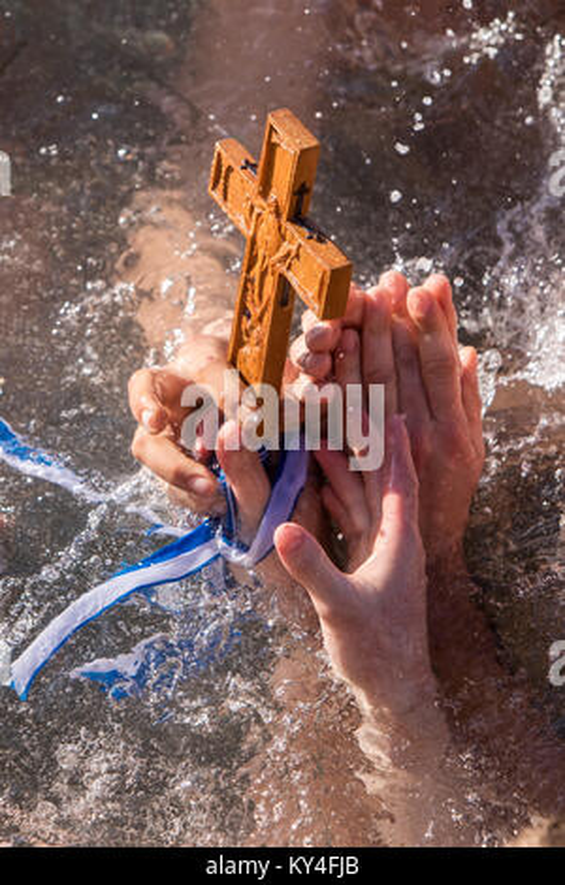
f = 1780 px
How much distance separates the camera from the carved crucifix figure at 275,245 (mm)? ~1091 mm
